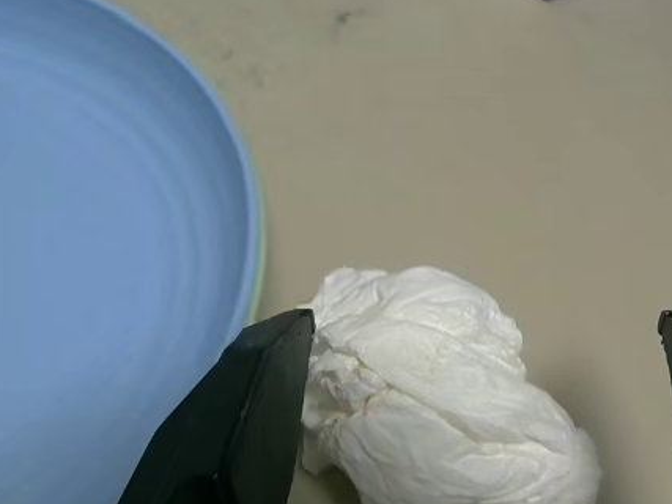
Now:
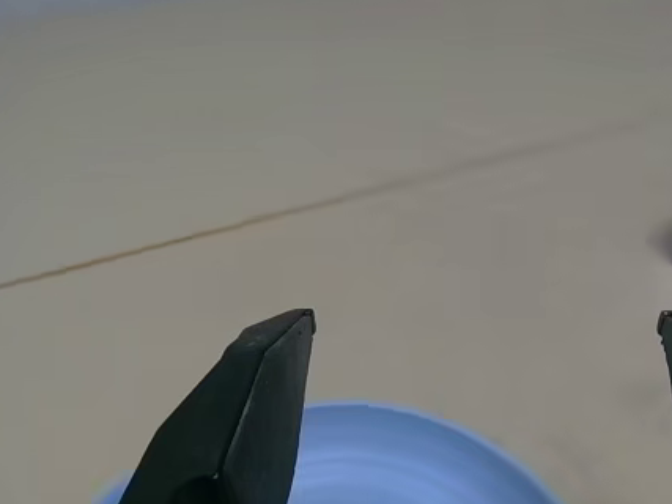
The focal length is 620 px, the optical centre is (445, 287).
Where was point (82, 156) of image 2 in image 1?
out of view
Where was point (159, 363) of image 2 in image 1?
out of view
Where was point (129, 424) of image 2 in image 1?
out of view
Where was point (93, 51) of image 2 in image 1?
out of view
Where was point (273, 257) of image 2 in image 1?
out of view
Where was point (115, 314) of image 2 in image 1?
out of view
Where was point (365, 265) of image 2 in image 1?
out of view
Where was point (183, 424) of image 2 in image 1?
on the gripper
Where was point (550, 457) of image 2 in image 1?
[228, 69]
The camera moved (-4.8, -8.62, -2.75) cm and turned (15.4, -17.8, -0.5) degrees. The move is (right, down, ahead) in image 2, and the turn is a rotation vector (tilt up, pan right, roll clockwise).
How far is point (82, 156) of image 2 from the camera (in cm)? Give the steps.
In image 1: out of view, so can't triangulate
Depth by eye ≈ 50.7 cm
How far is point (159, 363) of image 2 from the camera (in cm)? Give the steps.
In image 1: out of view, so can't triangulate
Depth by eye ≈ 31.8 cm
